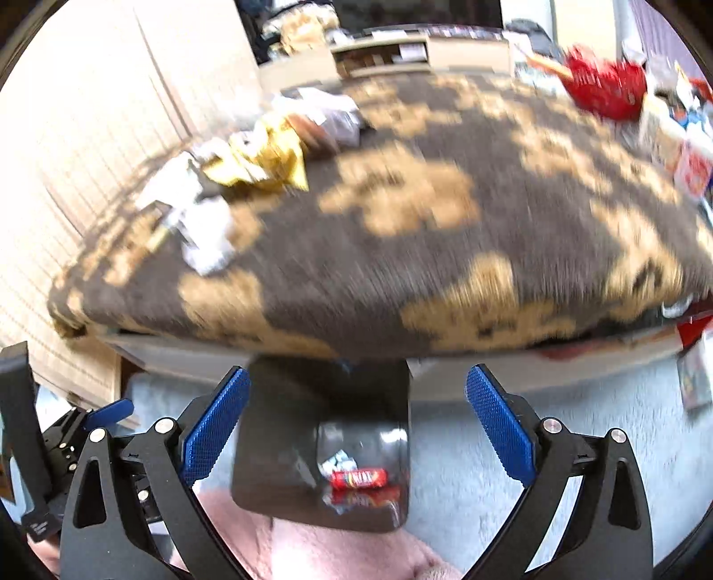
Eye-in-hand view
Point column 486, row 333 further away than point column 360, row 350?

no

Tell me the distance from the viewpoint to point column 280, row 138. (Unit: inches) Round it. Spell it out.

eight inches

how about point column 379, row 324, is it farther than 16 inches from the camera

no

